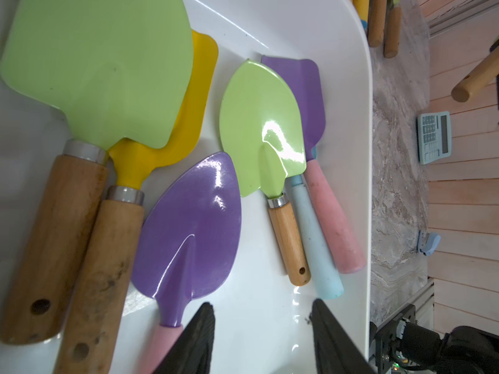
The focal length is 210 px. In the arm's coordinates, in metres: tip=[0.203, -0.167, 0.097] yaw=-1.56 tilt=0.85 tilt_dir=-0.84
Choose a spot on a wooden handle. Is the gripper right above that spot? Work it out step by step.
Wooden handle: at (38, 298)
Spot straight below the gripper: (198, 270)
Offset right in the image ≈ -0.078 m
Offset up in the image ≈ 0.008 m, ignoring height (the point only appears below the landing spot because of the viewpoint)
Image right, in the arm's axes = (cos(yaw), sin(yaw)) = (cos(-1.56), sin(-1.56)) = (0.011, -1.000)
Image up, in the arm's axes = (-sin(yaw), cos(yaw)) = (1.000, 0.011)
Move = offset right × image right + offset up × image up = -0.078 × (0.011, -1.000) + 0.008 × (1.000, 0.011) = (0.007, 0.078) m
Goal = tip + move = (0.203, -0.167) + (0.007, 0.078) = (0.210, -0.089) m
Distance to move = √(0.007² + 0.078²) = 0.078 m
Lined up (within 0.02 m)? 0.078 ≥ 0.02, so no
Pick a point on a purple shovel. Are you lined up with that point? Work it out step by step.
Purple shovel: at (192, 225)
Spot straight below the gripper: (198, 270)
Offset right in the image ≈ -0.007 m
Offset up in the image ≈ 0.031 m
Image right, in the arm's axes = (cos(yaw), sin(yaw)) = (cos(-1.56), sin(-1.56)) = (0.011, -1.000)
Image up, in the arm's axes = (-sin(yaw), cos(yaw)) = (1.000, 0.011)
Move = offset right × image right + offset up × image up = -0.007 × (0.011, -1.000) + 0.031 × (1.000, 0.011) = (0.031, 0.007) m
Goal = tip + move = (0.203, -0.167) + (0.031, 0.007) = (0.234, -0.160) m
Distance to move = √(0.031² + 0.007²) = 0.032 m
Lined up (within 0.02 m)? 0.032 ≥ 0.02, so no
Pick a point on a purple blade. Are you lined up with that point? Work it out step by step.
Purple blade: at (298, 72)
Spot straight below the gripper: (198, 270)
Offset right in the image ≈ 0.097 m
Offset up in the image ≈ 0.167 m
Image right, in the arm's axes = (cos(yaw), sin(yaw)) = (cos(-1.56), sin(-1.56)) = (0.011, -1.000)
Image up, in the arm's axes = (-sin(yaw), cos(yaw)) = (1.000, 0.011)
Move = offset right × image right + offset up × image up = 0.097 × (0.011, -1.000) + 0.167 × (1.000, 0.011) = (0.168, -0.095) m
Goal = tip + move = (0.203, -0.167) + (0.168, -0.095) = (0.371, -0.262) m
Distance to move = √(0.168² + (-0.095)²) = 0.193 m
Lined up (within 0.02 m)? 0.193 ≥ 0.02, so no
